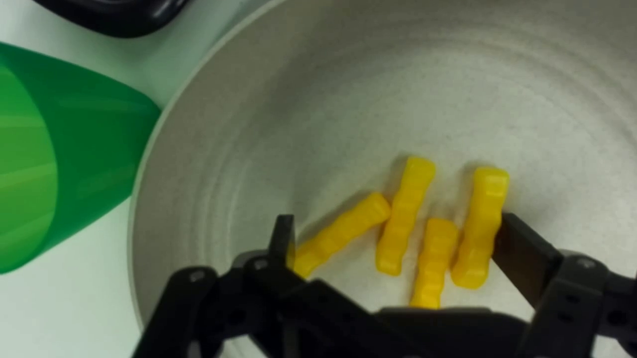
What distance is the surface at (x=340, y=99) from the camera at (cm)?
15.9 cm
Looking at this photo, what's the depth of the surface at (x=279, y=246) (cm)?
12.9 cm
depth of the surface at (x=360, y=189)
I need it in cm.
16.7 cm
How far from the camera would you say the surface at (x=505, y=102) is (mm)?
150 mm
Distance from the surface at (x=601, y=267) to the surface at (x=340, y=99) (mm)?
110 mm
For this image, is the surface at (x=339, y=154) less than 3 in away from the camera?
nope
